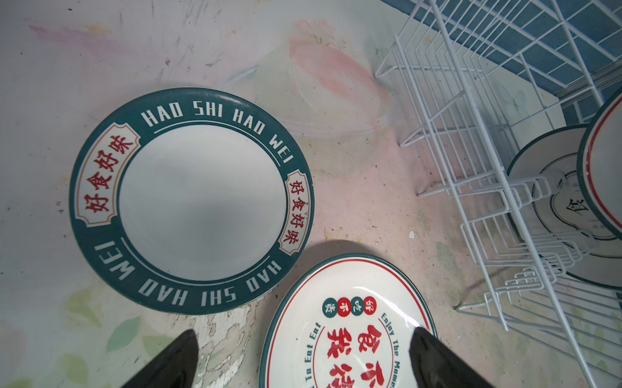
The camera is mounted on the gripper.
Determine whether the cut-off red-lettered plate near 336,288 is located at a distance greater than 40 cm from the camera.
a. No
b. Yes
a
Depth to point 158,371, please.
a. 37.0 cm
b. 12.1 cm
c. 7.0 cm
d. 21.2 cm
c
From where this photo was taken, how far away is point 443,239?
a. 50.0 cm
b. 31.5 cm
b
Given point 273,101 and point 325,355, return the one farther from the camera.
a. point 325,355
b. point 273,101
b
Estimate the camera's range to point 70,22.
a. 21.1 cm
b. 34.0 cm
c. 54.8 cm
a
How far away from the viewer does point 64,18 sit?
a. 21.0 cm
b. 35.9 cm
a
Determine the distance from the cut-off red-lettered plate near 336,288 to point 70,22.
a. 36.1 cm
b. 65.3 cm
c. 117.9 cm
a
